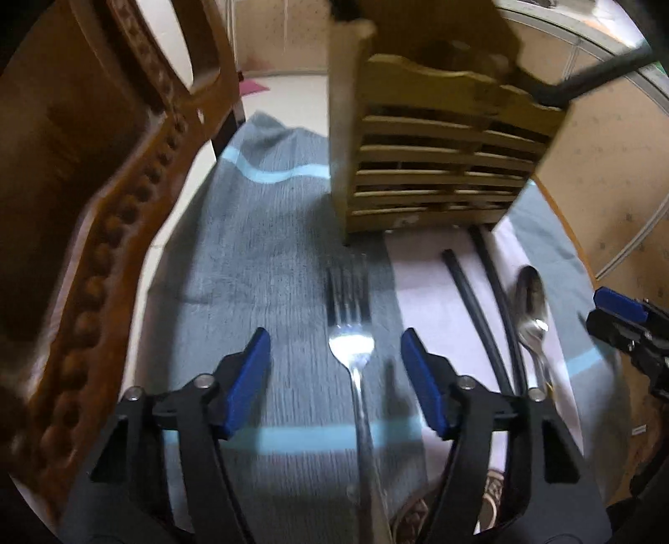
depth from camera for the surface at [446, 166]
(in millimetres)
129 mm.

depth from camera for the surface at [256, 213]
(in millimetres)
188 mm.

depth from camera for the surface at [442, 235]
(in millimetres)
184 mm.

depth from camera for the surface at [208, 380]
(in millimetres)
74 mm.

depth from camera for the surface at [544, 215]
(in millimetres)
200 mm.

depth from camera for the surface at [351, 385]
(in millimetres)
128 mm.

